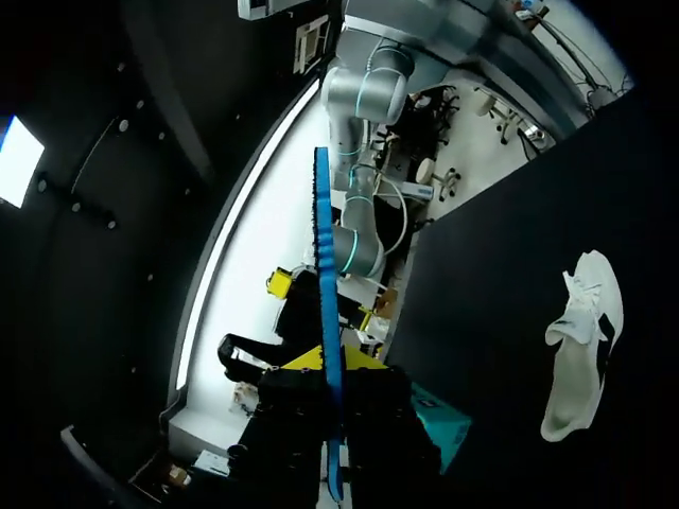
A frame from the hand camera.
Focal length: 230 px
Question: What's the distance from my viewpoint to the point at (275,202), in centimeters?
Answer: 330.5 centimeters

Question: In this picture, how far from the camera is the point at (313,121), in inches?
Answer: 146.9 inches

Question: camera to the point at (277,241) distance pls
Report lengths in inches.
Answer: 125.6 inches

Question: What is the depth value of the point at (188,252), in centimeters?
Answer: 261.2 centimeters

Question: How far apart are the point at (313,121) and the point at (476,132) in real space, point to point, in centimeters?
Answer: 300.5 centimeters

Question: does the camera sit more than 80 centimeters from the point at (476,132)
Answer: yes

